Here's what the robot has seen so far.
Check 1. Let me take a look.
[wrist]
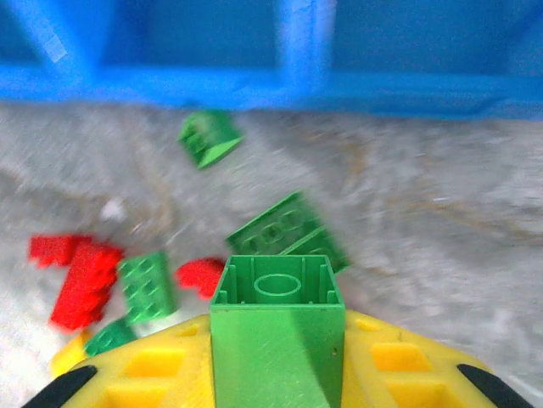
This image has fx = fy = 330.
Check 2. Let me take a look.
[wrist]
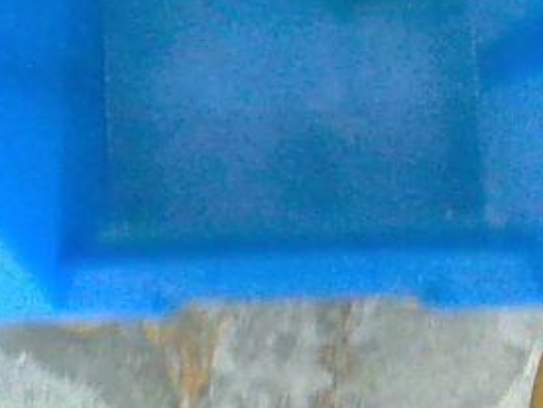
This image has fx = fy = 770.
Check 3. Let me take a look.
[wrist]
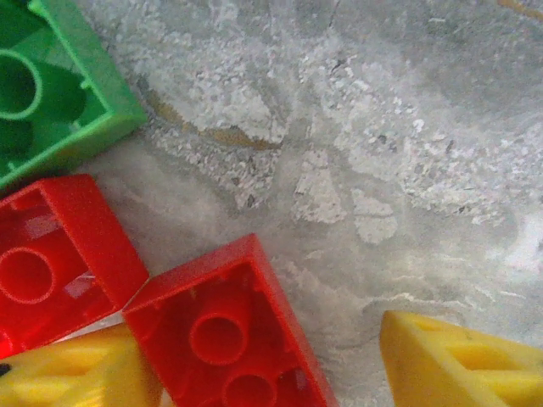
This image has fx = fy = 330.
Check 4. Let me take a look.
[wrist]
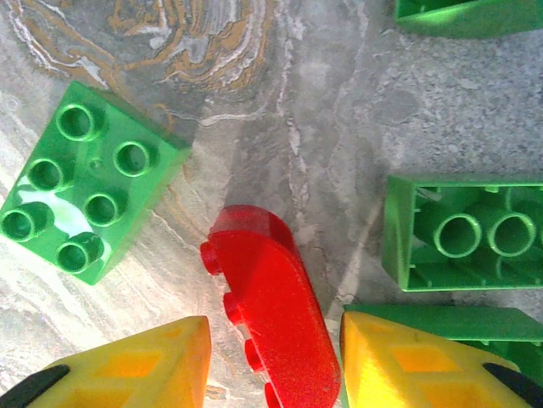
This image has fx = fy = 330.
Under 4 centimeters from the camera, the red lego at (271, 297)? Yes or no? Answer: No
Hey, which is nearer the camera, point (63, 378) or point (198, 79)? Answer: point (63, 378)
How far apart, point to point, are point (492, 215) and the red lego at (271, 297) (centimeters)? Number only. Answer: 6.8
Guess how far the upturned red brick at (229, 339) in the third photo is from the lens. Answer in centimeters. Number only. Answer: 7.1
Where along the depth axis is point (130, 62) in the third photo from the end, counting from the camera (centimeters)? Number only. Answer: 25.8
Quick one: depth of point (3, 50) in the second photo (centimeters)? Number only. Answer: 17.3
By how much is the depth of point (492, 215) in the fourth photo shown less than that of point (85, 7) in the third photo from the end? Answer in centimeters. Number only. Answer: 14.2
